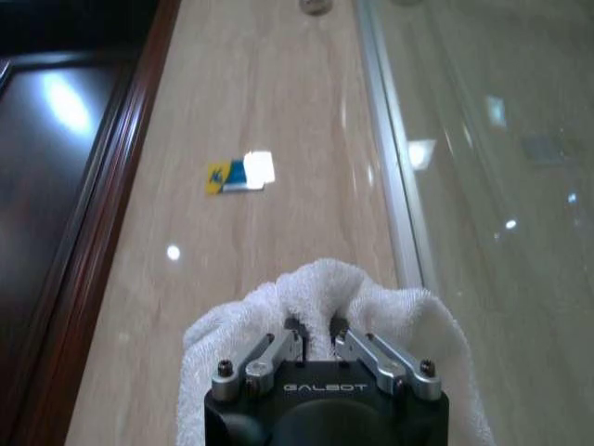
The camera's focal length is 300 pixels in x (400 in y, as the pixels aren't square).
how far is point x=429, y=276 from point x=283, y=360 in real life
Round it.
0.29 metres
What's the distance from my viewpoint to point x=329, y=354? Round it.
0.17 metres
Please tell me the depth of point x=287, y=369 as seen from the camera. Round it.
0.13 metres
